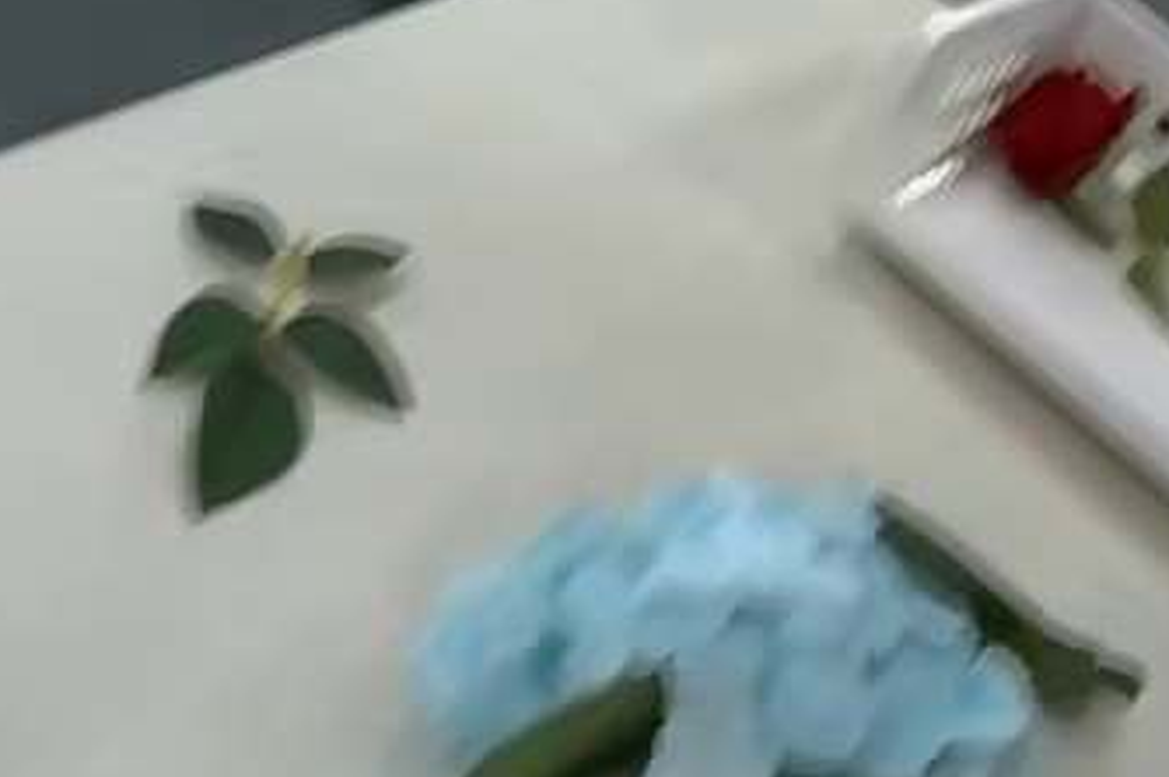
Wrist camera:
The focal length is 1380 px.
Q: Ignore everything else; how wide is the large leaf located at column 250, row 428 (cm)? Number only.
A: 3.9
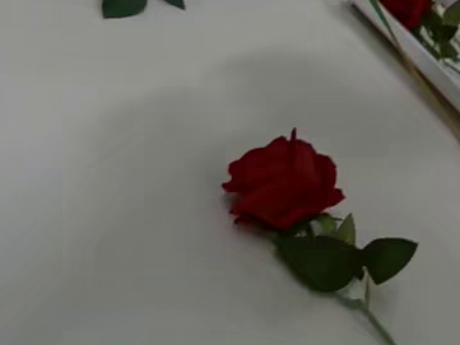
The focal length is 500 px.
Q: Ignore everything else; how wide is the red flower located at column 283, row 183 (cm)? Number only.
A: 8.2
